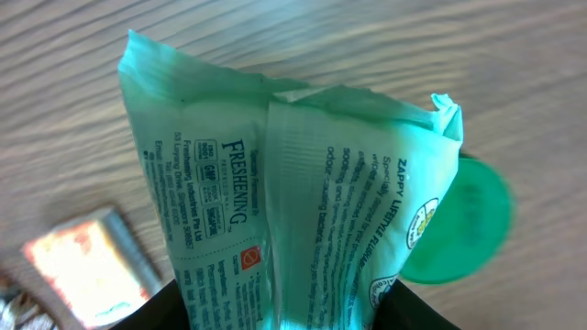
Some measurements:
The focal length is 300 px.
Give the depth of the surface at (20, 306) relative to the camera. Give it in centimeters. The surface at (20, 306) sits about 21.5 cm away.
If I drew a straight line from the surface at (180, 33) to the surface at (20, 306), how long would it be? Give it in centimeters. 22.7 cm
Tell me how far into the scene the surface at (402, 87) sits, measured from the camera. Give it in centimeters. The surface at (402, 87) sits about 20.1 cm away.
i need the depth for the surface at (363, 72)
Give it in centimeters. Maybe 19.6 cm.
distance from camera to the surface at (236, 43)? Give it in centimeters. Roughly 18.4 cm.
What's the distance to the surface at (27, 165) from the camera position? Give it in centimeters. Looks like 19.6 cm.
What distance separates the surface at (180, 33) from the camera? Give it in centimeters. That's 18.0 cm.
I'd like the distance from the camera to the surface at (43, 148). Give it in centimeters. 19.3 cm or so.
